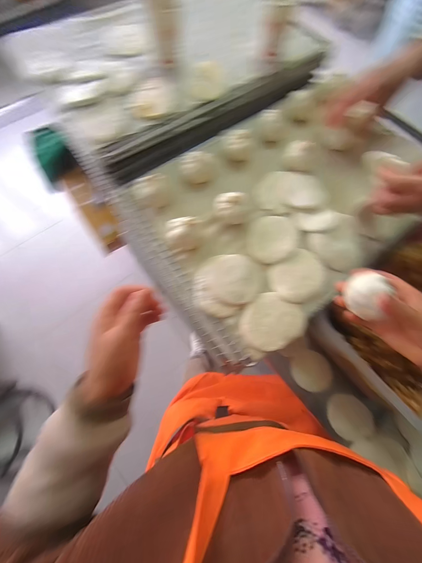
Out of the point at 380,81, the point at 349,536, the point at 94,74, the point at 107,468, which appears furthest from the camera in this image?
the point at 94,74

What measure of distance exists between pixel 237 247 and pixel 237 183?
0.13 m

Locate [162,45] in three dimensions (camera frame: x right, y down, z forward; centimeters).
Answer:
(-9.4, -46.0, 42.5)

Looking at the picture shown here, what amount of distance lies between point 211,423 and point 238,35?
730 millimetres

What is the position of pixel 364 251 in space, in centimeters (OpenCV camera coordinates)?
(27.2, -5.4, 38.7)

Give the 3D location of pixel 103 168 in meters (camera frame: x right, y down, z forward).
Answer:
(-0.206, -0.217, 0.417)

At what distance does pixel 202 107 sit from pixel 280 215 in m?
0.26

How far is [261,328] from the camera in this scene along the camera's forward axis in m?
0.34

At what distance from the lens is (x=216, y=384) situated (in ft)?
2.21

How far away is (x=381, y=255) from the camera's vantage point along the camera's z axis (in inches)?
15.80

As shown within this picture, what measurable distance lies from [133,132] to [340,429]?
0.71 m

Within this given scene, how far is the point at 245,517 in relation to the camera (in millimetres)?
177

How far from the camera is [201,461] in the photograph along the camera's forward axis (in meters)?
0.21

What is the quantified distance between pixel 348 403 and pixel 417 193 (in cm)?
41.3

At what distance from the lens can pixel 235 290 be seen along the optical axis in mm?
351

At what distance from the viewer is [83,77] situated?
0.43 m

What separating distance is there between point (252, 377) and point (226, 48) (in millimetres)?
858

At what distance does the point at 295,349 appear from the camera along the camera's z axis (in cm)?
49.4

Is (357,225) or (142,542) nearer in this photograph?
(142,542)

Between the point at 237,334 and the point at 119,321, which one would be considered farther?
the point at 237,334

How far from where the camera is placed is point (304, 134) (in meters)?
0.49

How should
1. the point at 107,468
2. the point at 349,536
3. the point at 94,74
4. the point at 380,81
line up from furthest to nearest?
the point at 94,74, the point at 380,81, the point at 107,468, the point at 349,536

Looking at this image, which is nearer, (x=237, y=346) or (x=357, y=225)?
(x=237, y=346)
